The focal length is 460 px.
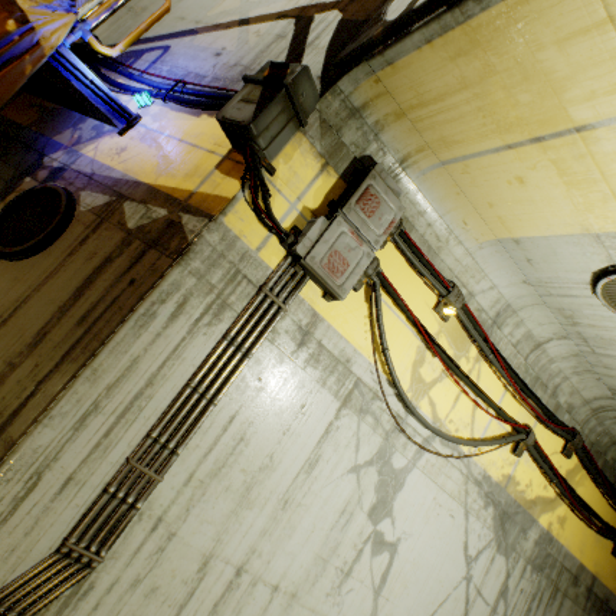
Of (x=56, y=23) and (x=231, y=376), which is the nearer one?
(x=231, y=376)

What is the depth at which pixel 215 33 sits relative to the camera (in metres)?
5.01

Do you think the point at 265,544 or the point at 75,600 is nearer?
the point at 75,600

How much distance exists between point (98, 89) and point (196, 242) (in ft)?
7.07

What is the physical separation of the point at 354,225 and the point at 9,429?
303cm

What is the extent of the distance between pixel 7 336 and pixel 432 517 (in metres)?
4.44

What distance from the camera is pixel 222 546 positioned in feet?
12.9

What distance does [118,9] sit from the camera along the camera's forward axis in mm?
5935

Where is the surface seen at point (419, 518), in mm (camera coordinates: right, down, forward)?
(1162, 2173, 5024)

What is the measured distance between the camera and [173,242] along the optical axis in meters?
3.63

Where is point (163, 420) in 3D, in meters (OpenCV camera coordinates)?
(-1.09, 0.83, 3.54)

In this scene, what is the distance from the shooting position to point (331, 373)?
14.2 feet

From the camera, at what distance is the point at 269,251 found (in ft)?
12.8

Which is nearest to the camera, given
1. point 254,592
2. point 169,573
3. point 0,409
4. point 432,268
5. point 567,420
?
point 0,409

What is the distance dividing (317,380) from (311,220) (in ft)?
4.73

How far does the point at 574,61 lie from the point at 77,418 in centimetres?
404

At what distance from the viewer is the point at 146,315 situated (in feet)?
11.3

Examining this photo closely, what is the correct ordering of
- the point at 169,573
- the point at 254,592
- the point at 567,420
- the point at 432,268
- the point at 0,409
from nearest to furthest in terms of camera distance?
the point at 0,409, the point at 169,573, the point at 254,592, the point at 432,268, the point at 567,420

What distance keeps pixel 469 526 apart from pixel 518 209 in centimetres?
358

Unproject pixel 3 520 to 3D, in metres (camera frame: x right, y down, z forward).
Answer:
(-1.98, 1.36, 3.12)

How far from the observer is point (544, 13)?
8.64ft

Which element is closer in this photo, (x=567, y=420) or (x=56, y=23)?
(x=56, y=23)

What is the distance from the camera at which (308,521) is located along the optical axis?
14.2 ft
